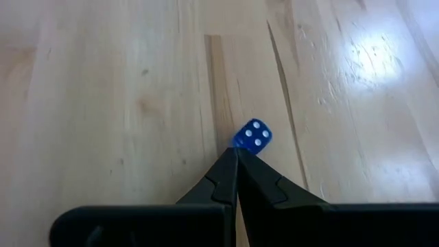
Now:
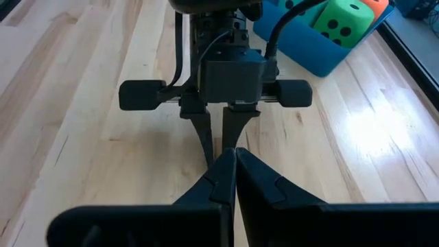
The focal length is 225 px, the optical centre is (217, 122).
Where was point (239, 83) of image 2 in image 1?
moved
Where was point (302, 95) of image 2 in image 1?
moved
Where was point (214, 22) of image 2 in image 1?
out of view
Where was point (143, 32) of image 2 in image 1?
out of view
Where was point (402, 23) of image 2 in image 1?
out of view
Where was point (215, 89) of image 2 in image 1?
moved
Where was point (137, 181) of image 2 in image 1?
[33, 137]
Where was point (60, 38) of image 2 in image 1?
out of view
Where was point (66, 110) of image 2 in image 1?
out of view
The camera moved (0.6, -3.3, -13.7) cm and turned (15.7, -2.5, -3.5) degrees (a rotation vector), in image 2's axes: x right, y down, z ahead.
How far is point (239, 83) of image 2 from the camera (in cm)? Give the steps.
In image 1: it moved, so can't triangulate
Depth by eye ≈ 16.4 cm
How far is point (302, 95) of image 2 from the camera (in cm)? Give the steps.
In image 1: it moved, so can't triangulate
Depth by eye ≈ 22.1 cm
